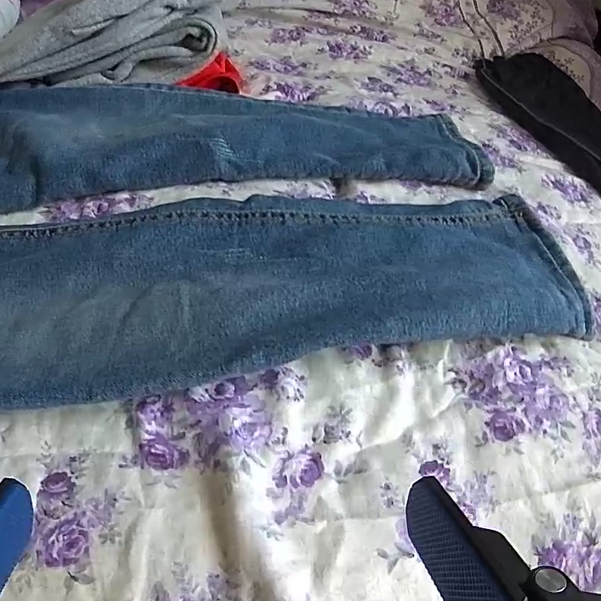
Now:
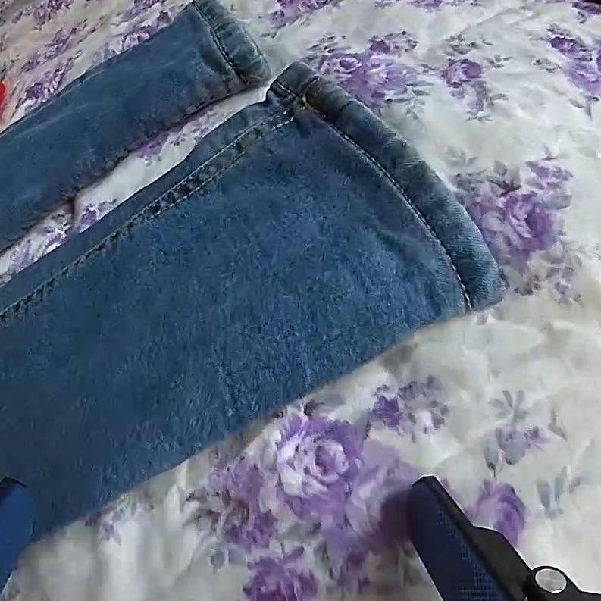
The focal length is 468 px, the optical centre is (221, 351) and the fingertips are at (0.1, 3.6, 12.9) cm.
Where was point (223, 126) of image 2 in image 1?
[474, 202]
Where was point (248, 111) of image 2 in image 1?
[488, 202]
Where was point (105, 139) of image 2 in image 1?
[392, 162]
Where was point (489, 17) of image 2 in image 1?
[596, 223]
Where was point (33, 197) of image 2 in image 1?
[326, 160]
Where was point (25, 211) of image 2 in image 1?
[316, 164]
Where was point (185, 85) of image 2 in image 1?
[453, 166]
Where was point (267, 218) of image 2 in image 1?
[501, 257]
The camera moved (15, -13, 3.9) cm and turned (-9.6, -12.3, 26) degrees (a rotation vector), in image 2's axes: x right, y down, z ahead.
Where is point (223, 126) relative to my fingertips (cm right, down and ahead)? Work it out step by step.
In image 1: (474, 202)
Lens distortion: too large to triangulate
Depth ≈ 17.2 cm
Right of the camera ≈ 0.1 cm
Down from the camera ≈ -9.0 cm
From the fingertips = (right, down, depth) − fingertips = (0.1, -9.0, 17.2) − (0.1, 3.6, 12.9) = (0.0, -12.6, 4.3) cm
Would closing now pinch that exact spot? no
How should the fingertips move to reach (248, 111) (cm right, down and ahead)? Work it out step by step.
In image 1: (488, 202)
Lens distortion: too large to triangulate
Depth ≈ 16.8 cm
Right of the camera ≈ 1.1 cm
Down from the camera ≈ -9.5 cm
From the fingertips = (right, down, depth) − fingertips = (1.1, -9.5, 16.8) − (0.1, 3.6, 12.9) = (1.0, -13.1, 3.9) cm
Would closing now pinch that exact spot? no
